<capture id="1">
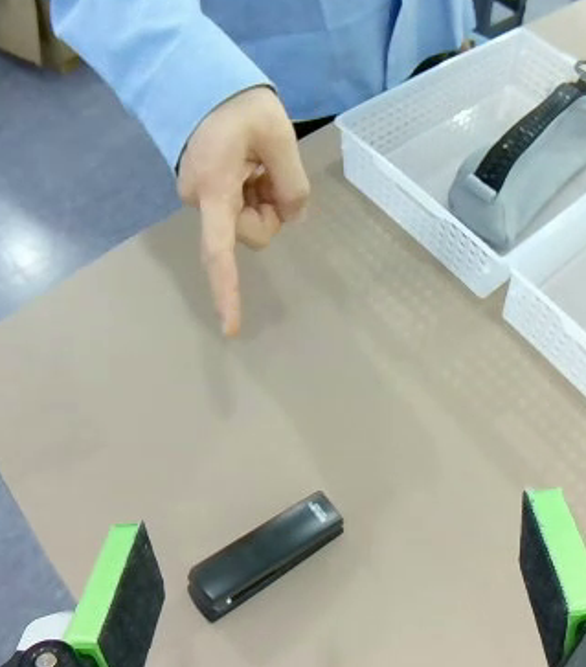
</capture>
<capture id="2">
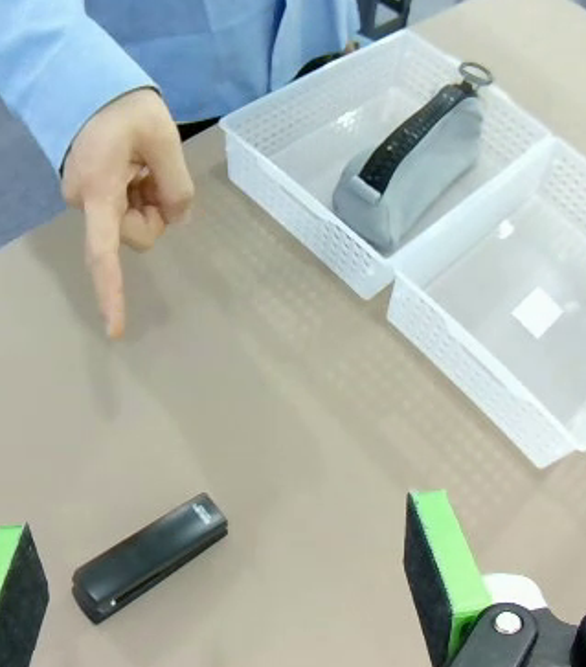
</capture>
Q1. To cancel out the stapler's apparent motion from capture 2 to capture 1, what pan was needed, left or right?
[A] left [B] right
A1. [B] right

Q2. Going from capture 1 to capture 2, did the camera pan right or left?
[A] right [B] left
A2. [A] right

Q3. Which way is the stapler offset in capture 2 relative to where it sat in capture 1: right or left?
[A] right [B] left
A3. [B] left

